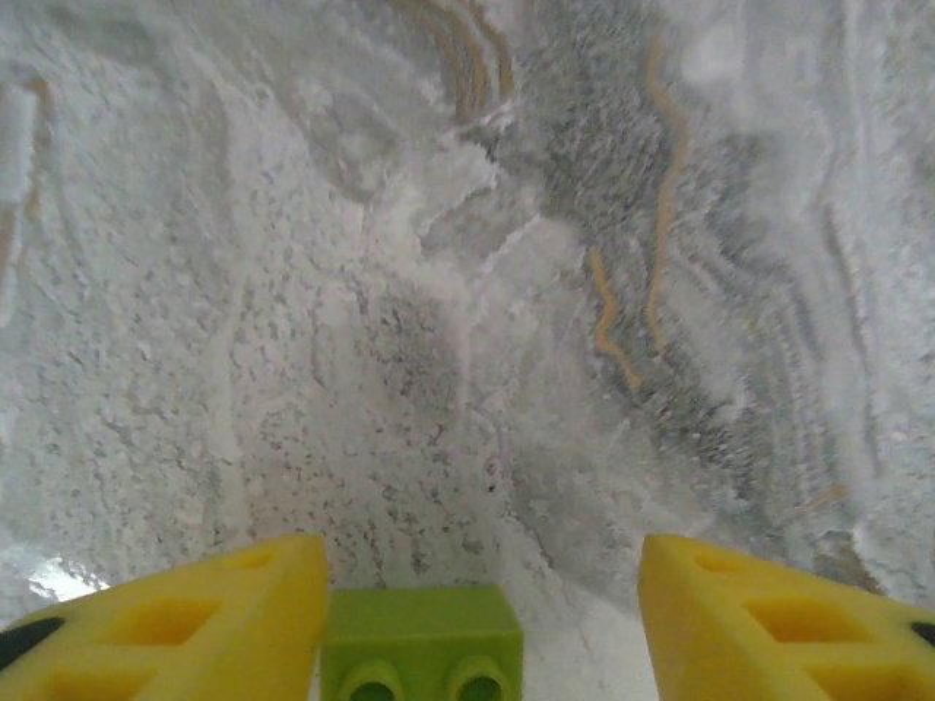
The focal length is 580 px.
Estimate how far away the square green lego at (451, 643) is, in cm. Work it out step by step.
Real size ≈ 3.1 cm
Opposite edges: (323, 643), (522, 643)
Apparent size = 522 − 323 = 199 px
Depth = focal length × real size / apparent size = 580 × 3.1 / 199 = 9.0 cm
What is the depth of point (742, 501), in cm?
11.8
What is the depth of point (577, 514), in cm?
11.2
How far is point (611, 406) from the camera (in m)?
0.113
